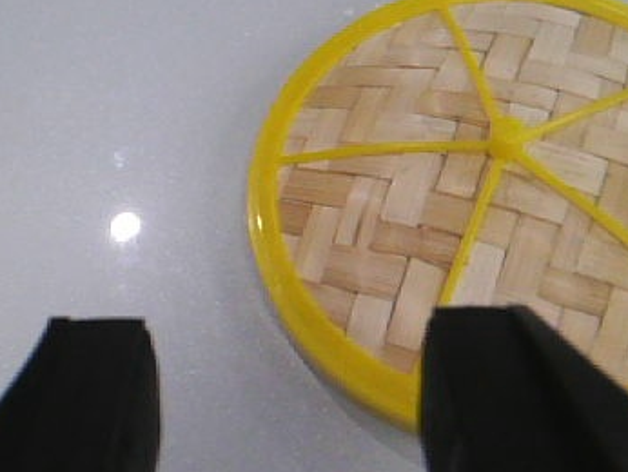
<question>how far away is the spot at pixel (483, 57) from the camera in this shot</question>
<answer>39.9 centimetres</answer>
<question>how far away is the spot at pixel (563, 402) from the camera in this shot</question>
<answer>9.1 centimetres</answer>
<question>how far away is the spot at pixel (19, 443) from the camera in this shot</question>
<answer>8.5 centimetres</answer>
